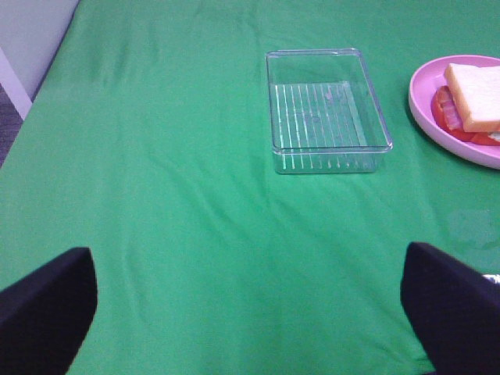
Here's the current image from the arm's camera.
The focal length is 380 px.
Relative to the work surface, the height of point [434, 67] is 2.2 cm.
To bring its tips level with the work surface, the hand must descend 24.5 cm.
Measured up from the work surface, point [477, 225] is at 0.0 cm.
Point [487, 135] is 1.9 cm above the work surface.
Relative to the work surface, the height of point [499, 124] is 3.5 cm.
